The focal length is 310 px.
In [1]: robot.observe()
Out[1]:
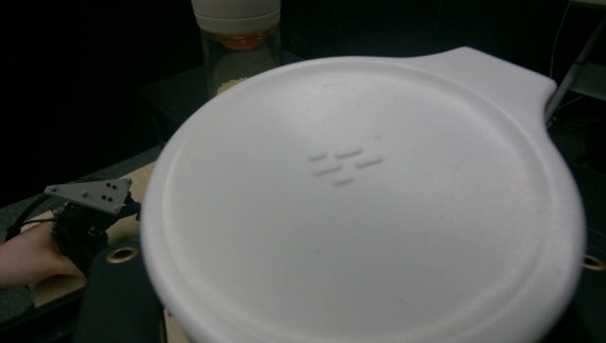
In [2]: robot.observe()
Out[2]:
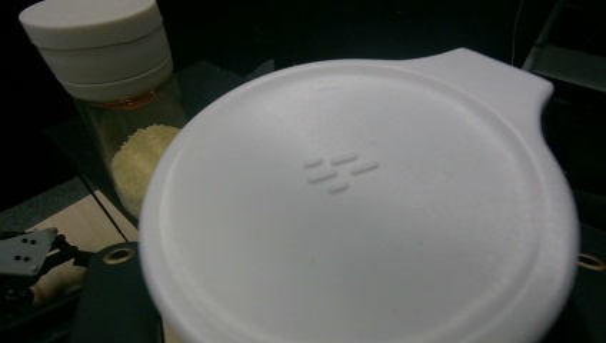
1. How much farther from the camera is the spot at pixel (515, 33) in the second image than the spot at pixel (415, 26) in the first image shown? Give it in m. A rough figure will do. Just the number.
0.3
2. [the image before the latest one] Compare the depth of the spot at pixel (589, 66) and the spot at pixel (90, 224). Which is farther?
spot at pixel (589, 66)
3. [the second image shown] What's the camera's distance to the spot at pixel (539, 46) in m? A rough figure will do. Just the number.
1.8
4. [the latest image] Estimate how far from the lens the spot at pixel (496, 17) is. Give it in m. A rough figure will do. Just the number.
1.9
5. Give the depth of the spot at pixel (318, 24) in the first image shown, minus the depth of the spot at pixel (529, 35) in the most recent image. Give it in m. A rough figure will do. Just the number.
-0.3
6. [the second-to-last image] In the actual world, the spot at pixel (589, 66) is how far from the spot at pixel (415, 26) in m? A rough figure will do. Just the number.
1.0
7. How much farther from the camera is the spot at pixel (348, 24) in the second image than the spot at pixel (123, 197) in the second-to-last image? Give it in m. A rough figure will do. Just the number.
1.1
